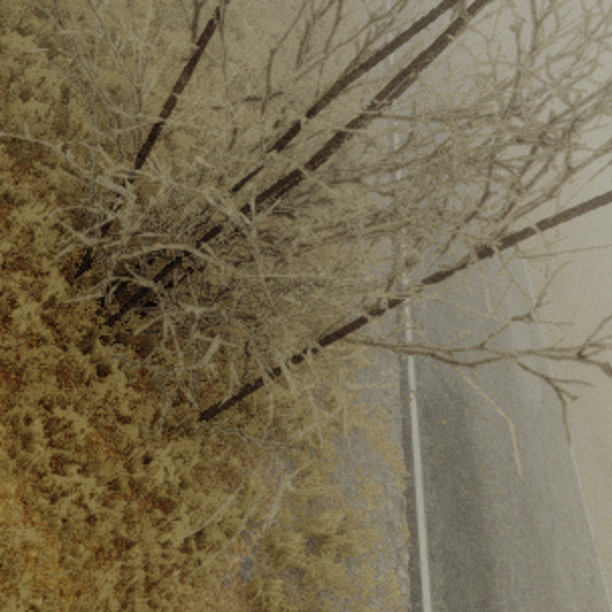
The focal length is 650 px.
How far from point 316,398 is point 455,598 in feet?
12.6

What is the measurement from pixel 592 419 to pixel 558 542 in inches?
305

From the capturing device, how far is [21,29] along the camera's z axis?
9.24 m

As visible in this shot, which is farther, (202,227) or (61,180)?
(61,180)

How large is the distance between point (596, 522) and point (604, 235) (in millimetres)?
27349

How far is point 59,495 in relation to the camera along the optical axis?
20.0ft

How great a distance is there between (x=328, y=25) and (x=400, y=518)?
14332mm

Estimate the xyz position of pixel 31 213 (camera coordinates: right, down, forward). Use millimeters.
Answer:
(-3040, -1001, 6893)

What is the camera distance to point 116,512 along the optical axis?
629cm

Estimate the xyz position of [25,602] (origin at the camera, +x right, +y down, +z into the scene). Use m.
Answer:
(-2.41, 2.55, 5.07)

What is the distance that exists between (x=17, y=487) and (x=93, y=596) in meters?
1.32

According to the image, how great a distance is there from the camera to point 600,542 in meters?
16.9

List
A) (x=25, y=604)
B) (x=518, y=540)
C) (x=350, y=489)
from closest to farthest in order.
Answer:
(x=25, y=604)
(x=350, y=489)
(x=518, y=540)

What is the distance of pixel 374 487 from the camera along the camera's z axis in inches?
394

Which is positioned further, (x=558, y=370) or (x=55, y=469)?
(x=558, y=370)

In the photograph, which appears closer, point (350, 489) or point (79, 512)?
point (79, 512)

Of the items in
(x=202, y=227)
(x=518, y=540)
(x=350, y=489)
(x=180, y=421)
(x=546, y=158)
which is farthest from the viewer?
(x=518, y=540)

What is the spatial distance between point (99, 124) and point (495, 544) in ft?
32.1

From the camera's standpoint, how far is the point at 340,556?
883 cm

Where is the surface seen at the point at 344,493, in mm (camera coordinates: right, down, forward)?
(530, 2851, 9606)

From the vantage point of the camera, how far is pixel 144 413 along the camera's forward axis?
7.25 m

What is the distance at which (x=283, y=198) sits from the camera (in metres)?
6.27

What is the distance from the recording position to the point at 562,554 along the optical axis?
1397 centimetres
